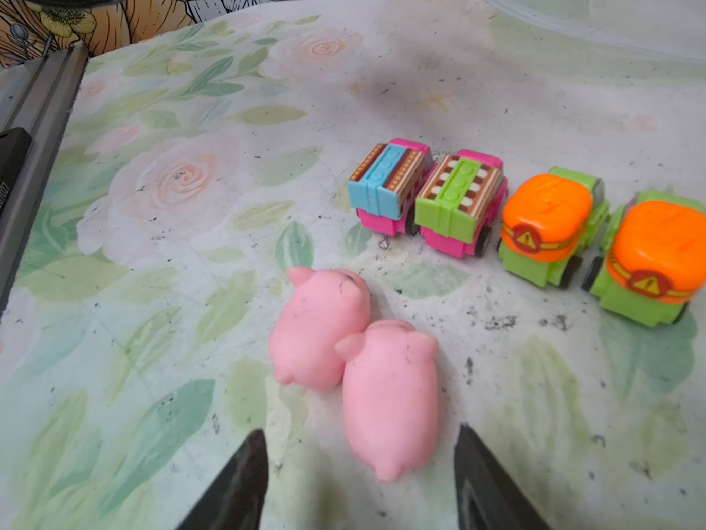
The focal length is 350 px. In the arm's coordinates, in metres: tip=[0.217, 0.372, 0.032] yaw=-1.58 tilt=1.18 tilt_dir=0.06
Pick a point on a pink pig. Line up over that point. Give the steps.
Pink pig: pixel (388, 376)
Going straight down, the gripper lands at: (358, 451)
Gap right in the image ~ 0.010 m
Gap up in the image ~ 0.018 m
Image right, in the arm's axes = (cos(yaw), sin(yaw)) = (cos(-1.58), sin(-1.58)) = (-0.009, -1.000)
Image up, in the arm's axes = (-sin(yaw), cos(yaw)) = (1.000, -0.009)
Move = gap right * image right + gap up * image up = 0.010 * (-0.009, -1.000) + 0.018 * (1.000, -0.009) = (0.018, -0.010) m
Goal = tip + move = (0.217, 0.372) + (0.018, -0.010) = (0.235, 0.362) m
Distance to move = sqrt(0.018**2 + (-0.010)**2) = 0.021 m
Already lined up (within 0.02 m)? 0.021 >= 0.02, so no
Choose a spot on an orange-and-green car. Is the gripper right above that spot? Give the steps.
Orange-and-green car: pixel (659, 250)
Going straight down, the gripper lands at: (358, 451)
Gap right in the image ~ 0.095 m
Gap up in the image ~ 0.045 m
Image right, in the arm's axes = (cos(yaw), sin(yaw)) = (cos(-1.58), sin(-1.58)) = (-0.009, -1.000)
Image up, in the arm's axes = (-sin(yaw), cos(yaw)) = (1.000, -0.009)
Move = gap right * image right + gap up * image up = 0.095 * (-0.009, -1.000) + 0.045 * (1.000, -0.009) = (0.044, -0.095) m
Goal = tip + move = (0.217, 0.372) + (0.044, -0.095) = (0.261, 0.277) m
Distance to move = sqrt(0.044**2 + (-0.095)**2) = 0.105 m
Lined up (within 0.02 m)? 0.105 >= 0.02, so no
